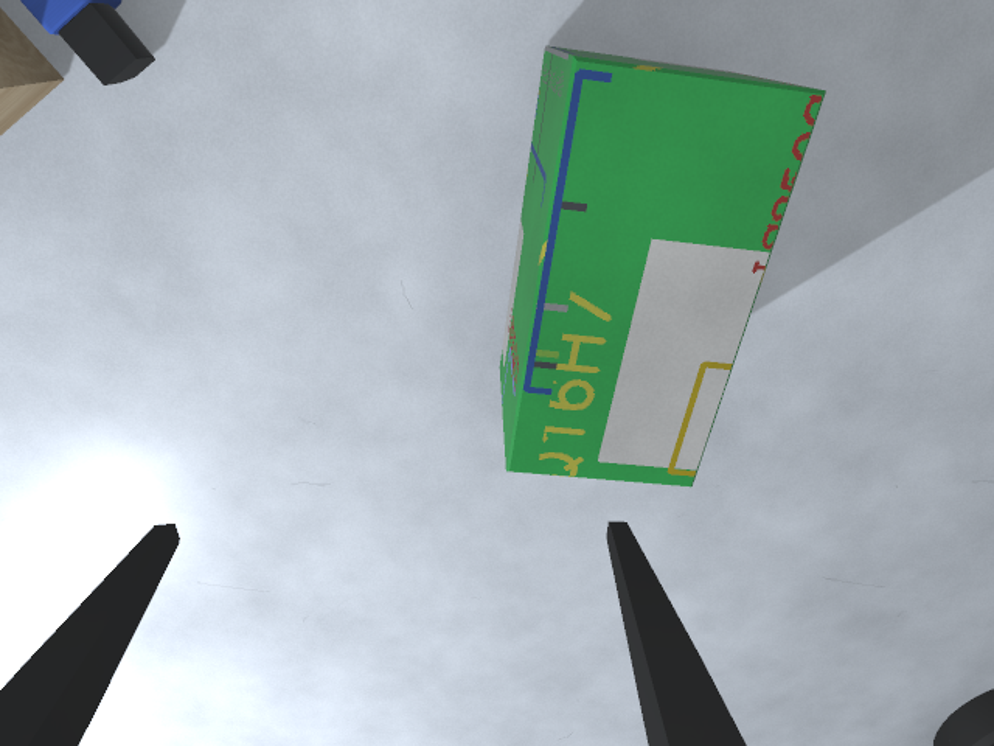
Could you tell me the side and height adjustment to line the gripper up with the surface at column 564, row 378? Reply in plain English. The planar move that aligns the end effector with the surface at column 564, row 378 is 3.9 cm right and 0.5 cm up.
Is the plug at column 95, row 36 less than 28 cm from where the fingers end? Yes
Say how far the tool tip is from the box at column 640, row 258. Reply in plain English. The separation between the fingertips and the box at column 640, row 258 measures 8.3 cm.
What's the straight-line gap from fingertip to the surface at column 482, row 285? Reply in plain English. The distance from the fingertips to the surface at column 482, row 285 is 11.3 cm.
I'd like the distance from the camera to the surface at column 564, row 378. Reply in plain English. The depth at the surface at column 564, row 378 is 16.5 cm.
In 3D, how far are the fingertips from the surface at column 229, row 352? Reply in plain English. The straight-line distance between the gripper tips and the surface at column 229, row 352 is 13.4 cm.
